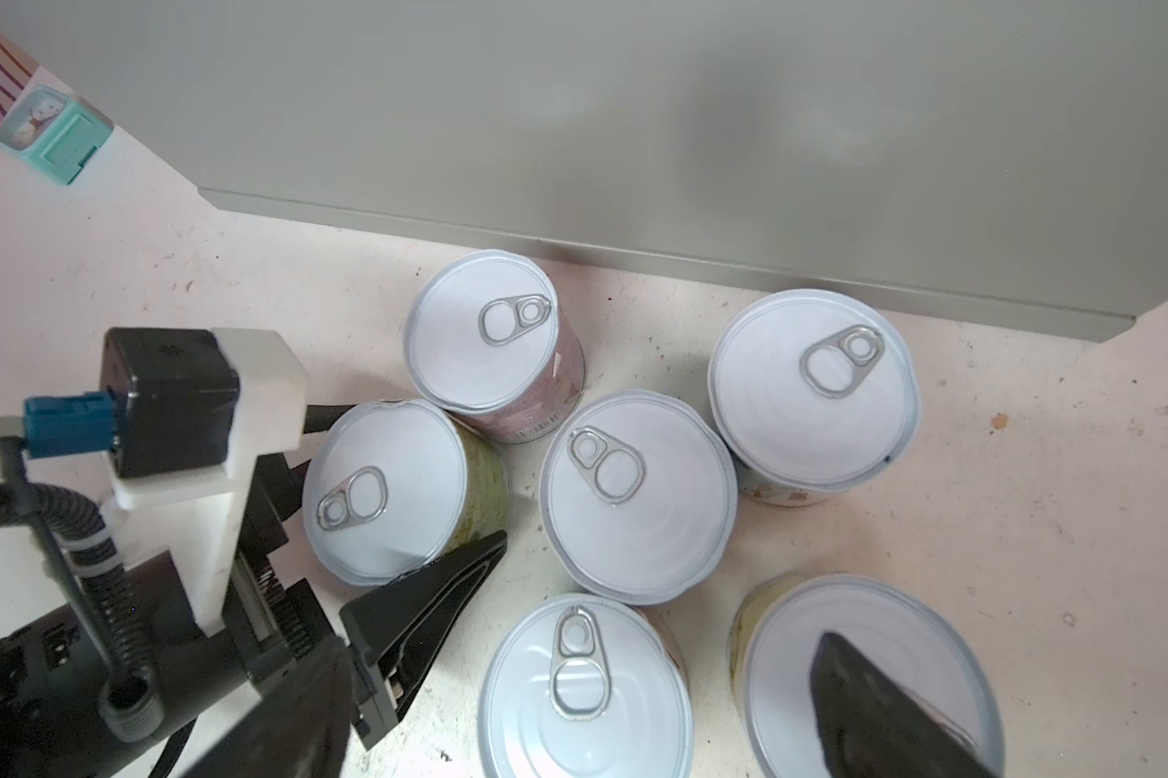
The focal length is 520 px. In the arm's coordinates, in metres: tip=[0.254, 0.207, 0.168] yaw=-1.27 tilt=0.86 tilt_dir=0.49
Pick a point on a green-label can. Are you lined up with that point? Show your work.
Green-label can: at (485, 470)
Going straight down, the gripper lands at: (624, 627)
Offset right in the image: about -0.063 m
Offset up in the image: about 0.058 m
Image right, in the arm's axes = (cos(yaw), sin(yaw)) = (cos(-1.27), sin(-1.27)) = (0.296, -0.955)
Image up, in the arm's axes = (-sin(yaw), cos(yaw)) = (0.955, 0.296)
Move = offset right * image right + offset up * image up = -0.063 * (0.296, -0.955) + 0.058 * (0.955, 0.296) = (0.037, 0.077) m
Target = tip + move = (0.254, 0.207) + (0.037, 0.077) = (0.291, 0.284) m
Length of the move = sqrt(0.037^2 + 0.077^2) = 0.085 m
Lined up (within 0.02 m)? 0.085 >= 0.02, so no
